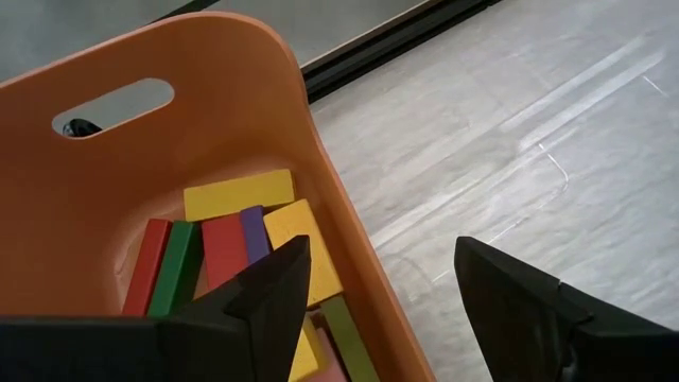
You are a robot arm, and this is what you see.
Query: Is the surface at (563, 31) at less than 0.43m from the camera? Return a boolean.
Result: True
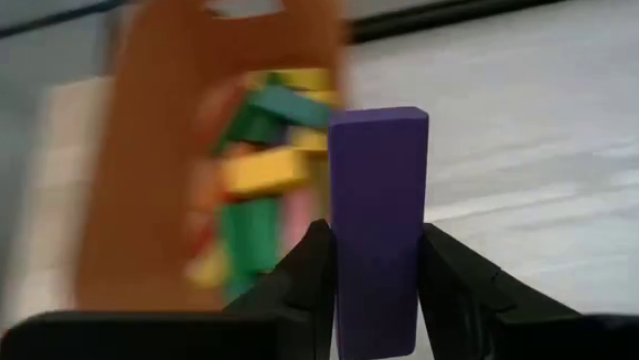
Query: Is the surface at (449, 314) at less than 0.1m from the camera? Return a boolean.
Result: True
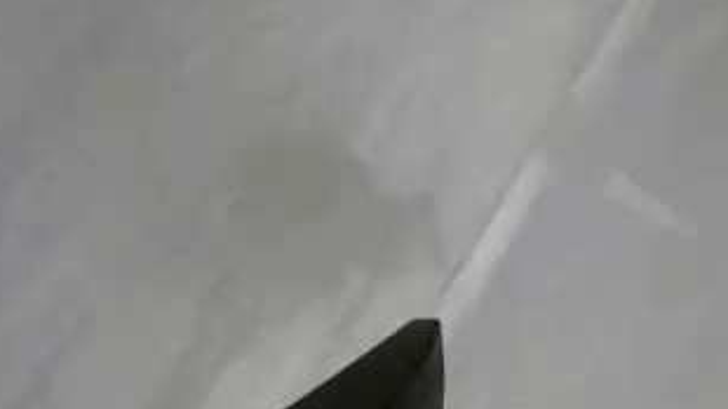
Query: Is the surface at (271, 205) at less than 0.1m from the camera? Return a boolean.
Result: False
